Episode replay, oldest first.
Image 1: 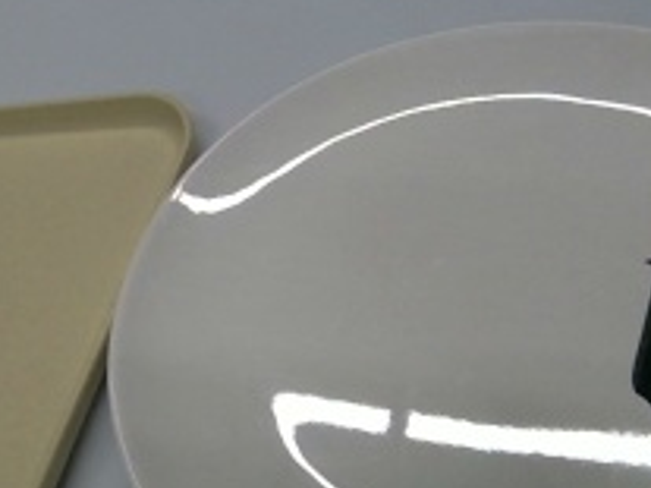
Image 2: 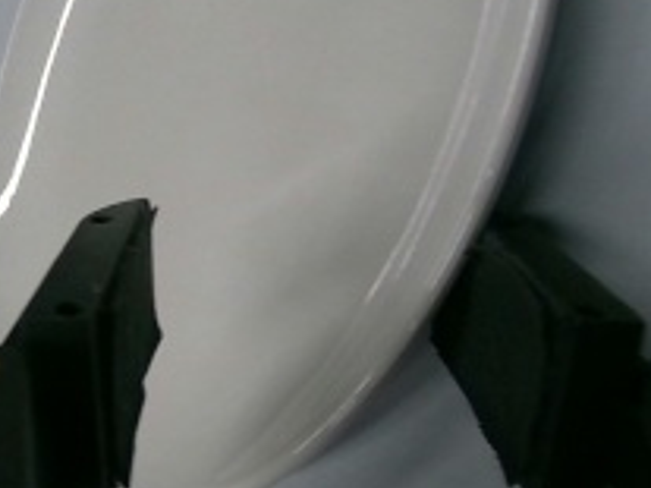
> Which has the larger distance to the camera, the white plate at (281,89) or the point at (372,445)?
The white plate at (281,89).
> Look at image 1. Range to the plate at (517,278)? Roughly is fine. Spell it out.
One hundred ninety-two millimetres.
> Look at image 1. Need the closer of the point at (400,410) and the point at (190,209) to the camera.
The point at (400,410).
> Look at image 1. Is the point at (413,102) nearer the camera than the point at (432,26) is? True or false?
True.
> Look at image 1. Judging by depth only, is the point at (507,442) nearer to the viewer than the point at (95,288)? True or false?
True.
